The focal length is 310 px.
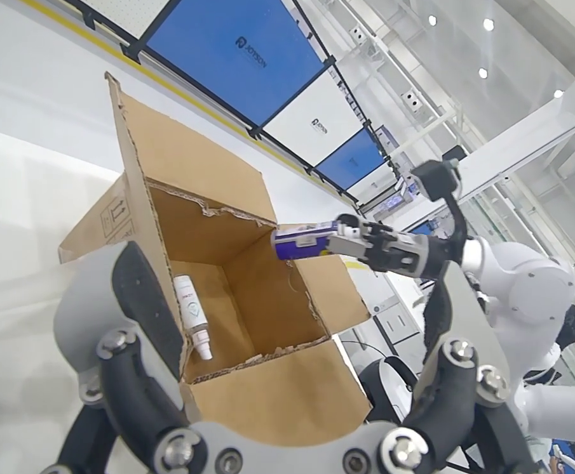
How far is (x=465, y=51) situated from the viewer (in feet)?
18.33

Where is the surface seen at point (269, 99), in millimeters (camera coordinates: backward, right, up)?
(-3012, -179, 1344)

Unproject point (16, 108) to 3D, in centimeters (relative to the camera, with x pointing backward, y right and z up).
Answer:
(-122.4, -112.3, 53.6)

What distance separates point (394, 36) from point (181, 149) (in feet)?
24.74

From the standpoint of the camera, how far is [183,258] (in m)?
0.55

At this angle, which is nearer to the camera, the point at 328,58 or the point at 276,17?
the point at 276,17

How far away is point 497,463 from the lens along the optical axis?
0.07m

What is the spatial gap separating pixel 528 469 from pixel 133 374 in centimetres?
9.5

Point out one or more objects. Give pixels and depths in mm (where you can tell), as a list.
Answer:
- bottle [194,315]: 456 mm
- can [301,238]
- box [234,295]: 604 mm

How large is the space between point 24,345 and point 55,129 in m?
1.40

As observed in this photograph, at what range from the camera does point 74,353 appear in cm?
7.9

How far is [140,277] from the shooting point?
103 millimetres

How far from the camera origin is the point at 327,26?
5.74 meters

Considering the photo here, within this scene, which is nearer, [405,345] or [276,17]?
[276,17]

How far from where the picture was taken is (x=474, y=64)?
18.270 feet

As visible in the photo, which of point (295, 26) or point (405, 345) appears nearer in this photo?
point (295, 26)

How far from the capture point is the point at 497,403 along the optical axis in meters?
0.07

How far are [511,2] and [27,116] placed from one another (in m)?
6.50
